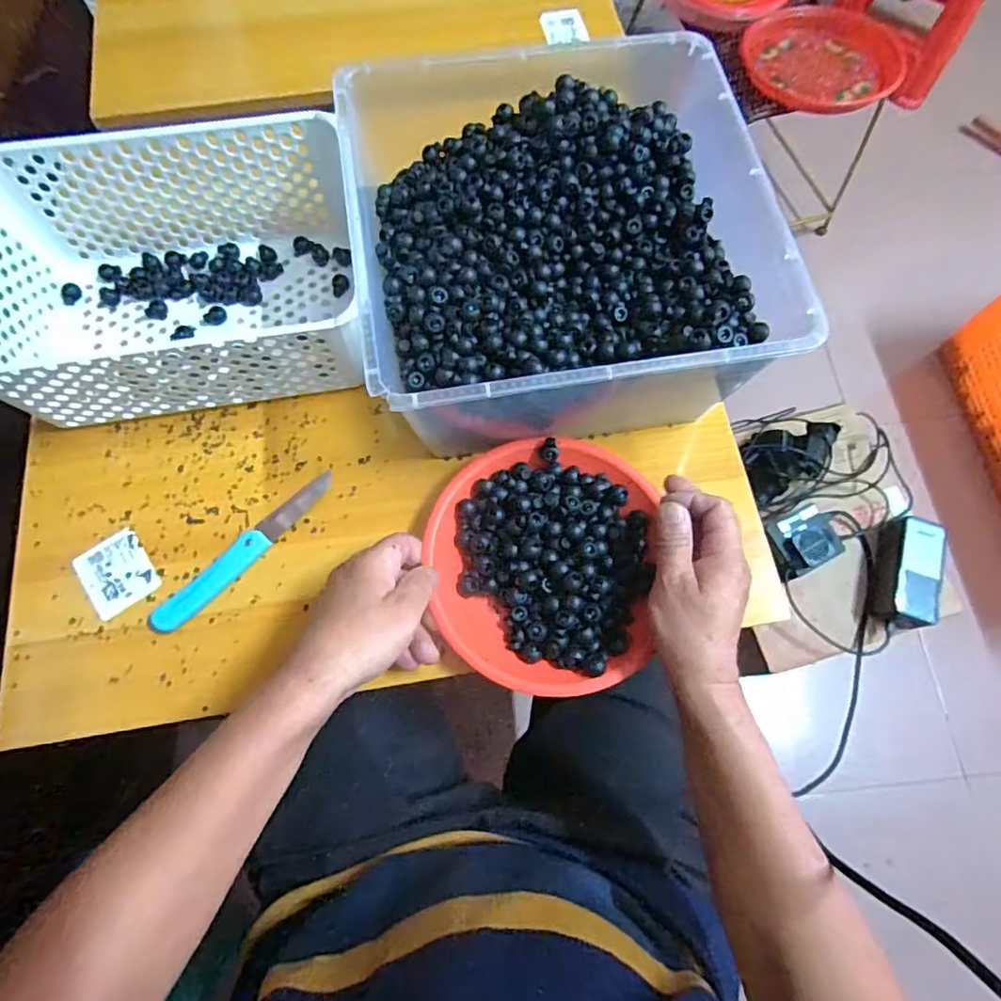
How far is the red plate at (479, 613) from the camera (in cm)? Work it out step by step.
Opposite edges: (539, 437), (539, 697)
Real span across the line of sight ≈ 19.9 cm
Span in the image = 697 − 437 = 260 px
Focal length ≈ 570 px
Distance = focal length × real span ÷ span in the image = 570 × 19.9 ÷ 260 = 43.6 cm
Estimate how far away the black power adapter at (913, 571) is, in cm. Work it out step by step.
Opposite edges: (913, 515), (902, 629)
Real span across the line of sight ≈ 14.3 cm
Span in the image = √((913 − 902)² + (629 − 515)²) = 115 px
Distance = focal length × real span ÷ span in the image = 570 × 14.3 ÷ 115 = 70.9 cm
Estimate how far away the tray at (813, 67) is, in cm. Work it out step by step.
Opposite edges: (741, 61), (907, 61)
Real span across the line of sight ≈ 26.1 cm
Span in the image = 907 − 741 = 166 px
Distance = focal length × real span ÷ span in the image = 570 × 26.1 ÷ 166 = 89.6 cm
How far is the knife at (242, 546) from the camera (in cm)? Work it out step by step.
Opposite edges: (153, 631), (330, 477)
Real span across the line of sight ≈ 18.7 cm
Span in the image = √((330 − 153)² + (631 − 477)²) = 235 px
Distance = focal length × real span ÷ span in the image = 570 × 18.7 ÷ 235 = 45.4 cm
